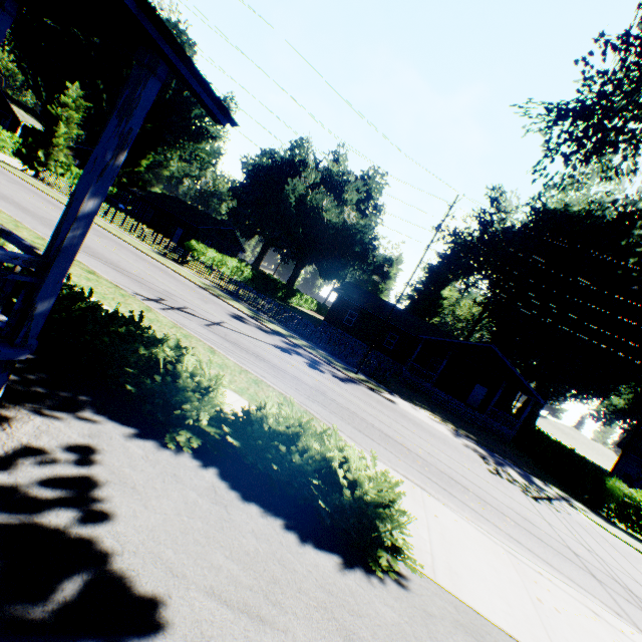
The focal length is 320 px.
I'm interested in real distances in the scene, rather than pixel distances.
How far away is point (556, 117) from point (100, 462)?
17158mm

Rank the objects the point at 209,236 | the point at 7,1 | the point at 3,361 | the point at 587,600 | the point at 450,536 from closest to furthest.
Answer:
the point at 3,361
the point at 7,1
the point at 450,536
the point at 587,600
the point at 209,236

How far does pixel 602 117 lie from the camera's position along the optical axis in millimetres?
11242

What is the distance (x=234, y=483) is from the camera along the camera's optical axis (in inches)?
194

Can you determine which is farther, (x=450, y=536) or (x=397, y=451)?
(x=397, y=451)

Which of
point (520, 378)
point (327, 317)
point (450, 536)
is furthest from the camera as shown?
point (327, 317)

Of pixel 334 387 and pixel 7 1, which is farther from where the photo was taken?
pixel 334 387

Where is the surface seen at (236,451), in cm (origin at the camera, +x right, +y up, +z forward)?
(-151, -234, 573)

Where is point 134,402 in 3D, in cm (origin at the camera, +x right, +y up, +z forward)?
(-321, -141, 554)

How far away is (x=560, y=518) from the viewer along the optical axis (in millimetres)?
13047

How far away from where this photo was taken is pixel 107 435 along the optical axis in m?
4.50

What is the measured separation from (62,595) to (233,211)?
237 ft

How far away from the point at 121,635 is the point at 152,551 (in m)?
0.78

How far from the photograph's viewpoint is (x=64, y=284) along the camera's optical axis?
6754 millimetres

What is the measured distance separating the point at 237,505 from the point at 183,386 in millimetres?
2013

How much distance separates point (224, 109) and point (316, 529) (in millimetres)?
5812

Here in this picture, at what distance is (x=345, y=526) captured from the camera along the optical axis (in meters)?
4.88

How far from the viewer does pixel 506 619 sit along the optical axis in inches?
206

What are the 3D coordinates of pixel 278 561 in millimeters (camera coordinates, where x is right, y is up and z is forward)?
(-533, -3003, 4012)

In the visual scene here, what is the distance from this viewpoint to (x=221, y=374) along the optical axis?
6.07m

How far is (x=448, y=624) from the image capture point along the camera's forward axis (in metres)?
4.50

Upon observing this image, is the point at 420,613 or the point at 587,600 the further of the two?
the point at 587,600

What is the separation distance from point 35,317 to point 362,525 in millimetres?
5320
